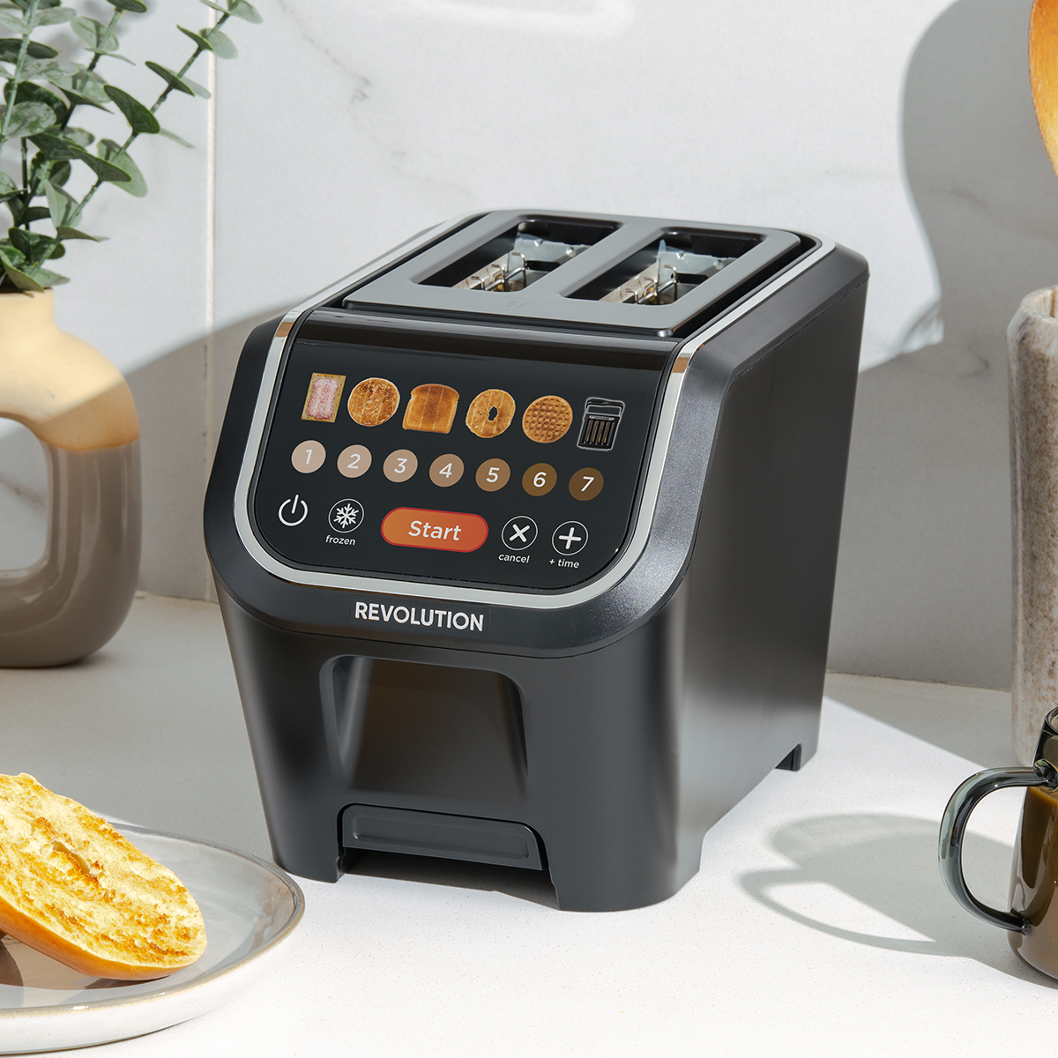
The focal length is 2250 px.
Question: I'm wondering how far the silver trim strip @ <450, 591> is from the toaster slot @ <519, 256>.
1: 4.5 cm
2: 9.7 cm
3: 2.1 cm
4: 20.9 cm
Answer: 4

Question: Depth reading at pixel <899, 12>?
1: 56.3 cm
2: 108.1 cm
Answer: 2

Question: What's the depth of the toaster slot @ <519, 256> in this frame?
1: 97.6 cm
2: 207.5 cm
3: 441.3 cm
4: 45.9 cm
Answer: 1

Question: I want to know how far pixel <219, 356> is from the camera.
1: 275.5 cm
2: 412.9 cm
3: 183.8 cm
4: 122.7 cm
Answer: 4

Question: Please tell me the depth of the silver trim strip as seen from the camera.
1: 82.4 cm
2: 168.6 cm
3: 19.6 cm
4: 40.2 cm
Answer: 1

